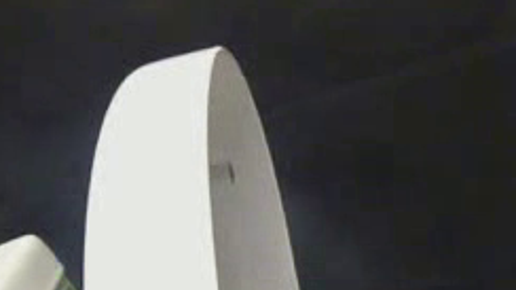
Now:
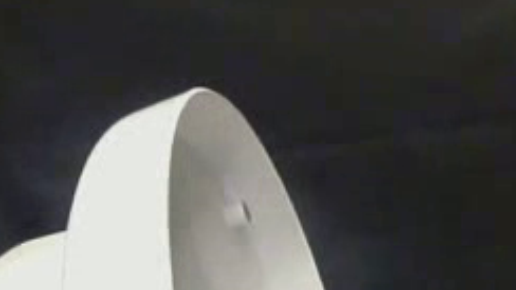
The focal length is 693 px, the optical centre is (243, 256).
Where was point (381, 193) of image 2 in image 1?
[302, 161]
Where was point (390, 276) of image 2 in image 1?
[332, 240]
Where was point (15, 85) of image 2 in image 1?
out of view
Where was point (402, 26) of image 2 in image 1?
out of view
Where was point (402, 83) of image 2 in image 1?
[294, 50]
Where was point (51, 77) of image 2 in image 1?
out of view
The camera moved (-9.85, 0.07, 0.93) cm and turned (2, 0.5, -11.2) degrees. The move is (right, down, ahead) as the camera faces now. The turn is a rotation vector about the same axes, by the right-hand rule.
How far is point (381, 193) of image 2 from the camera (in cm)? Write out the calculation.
In image 1: (302, 161)
Lens distortion: too large to triangulate
Estimated depth ≈ 98.4 cm
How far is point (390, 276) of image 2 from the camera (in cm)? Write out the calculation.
In image 1: (332, 240)
Lens distortion: small
Without the rotation = (332, 240) rotated by (-2, -0.5, 11.2) degrees = (325, 281)
Parallax in x = 325 − 390 = -65 px
Pixels from centre = 325 − 243 = 82 px
Depth = (focal length × move right − pixels from centre × move ahead) / parallax = (693 × (-9.85) − 82 × 0.93) / (-65) = (-6826.05 − 76.26) / (-65) = -6902.31 / (-65) = 106.2 cm
